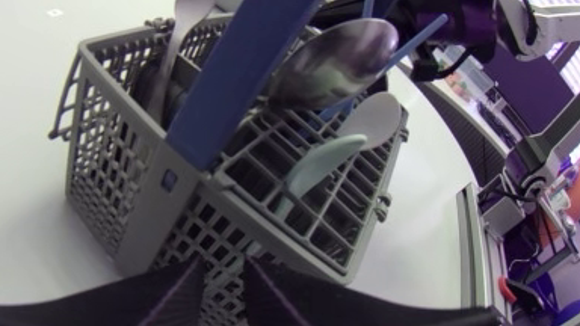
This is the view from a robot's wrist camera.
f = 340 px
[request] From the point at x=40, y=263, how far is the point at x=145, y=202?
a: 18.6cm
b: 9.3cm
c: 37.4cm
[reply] b
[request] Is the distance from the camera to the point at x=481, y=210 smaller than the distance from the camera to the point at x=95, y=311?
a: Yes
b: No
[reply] b
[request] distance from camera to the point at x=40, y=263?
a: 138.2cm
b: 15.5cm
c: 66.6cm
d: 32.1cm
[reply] b
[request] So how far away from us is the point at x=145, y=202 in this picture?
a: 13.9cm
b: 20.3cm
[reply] a
